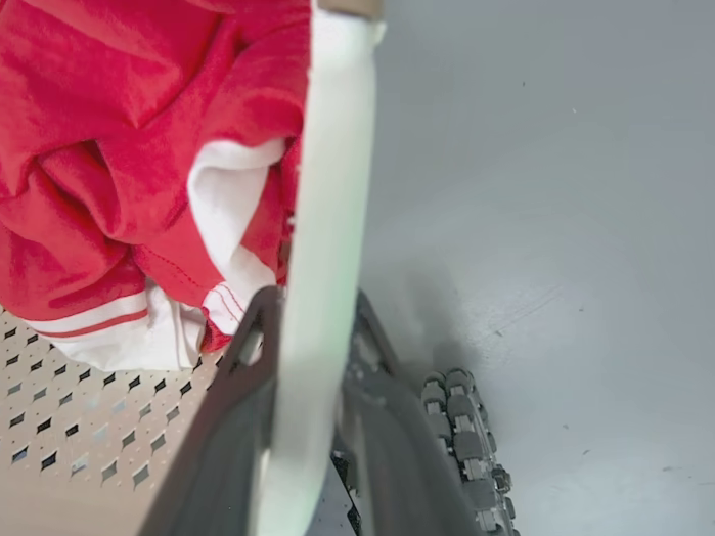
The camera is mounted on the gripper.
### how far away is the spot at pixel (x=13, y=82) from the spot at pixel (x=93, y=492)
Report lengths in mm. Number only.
140

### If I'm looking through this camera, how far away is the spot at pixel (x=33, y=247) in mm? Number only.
174

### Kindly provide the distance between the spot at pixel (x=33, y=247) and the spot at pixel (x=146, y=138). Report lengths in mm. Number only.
65

